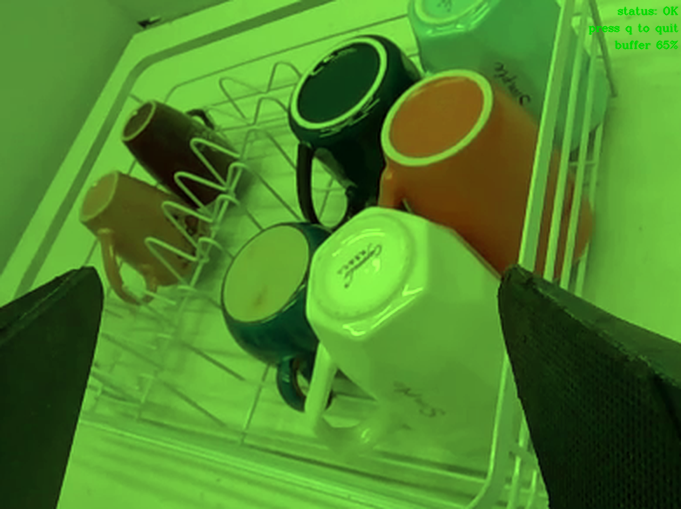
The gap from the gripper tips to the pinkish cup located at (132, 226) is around 15.2 inches.
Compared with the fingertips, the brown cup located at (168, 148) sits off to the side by 4.2 inches left.
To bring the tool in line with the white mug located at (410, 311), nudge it right.
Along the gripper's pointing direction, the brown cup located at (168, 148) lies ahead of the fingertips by 11.3 inches.
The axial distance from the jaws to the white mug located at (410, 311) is 1.8 inches.
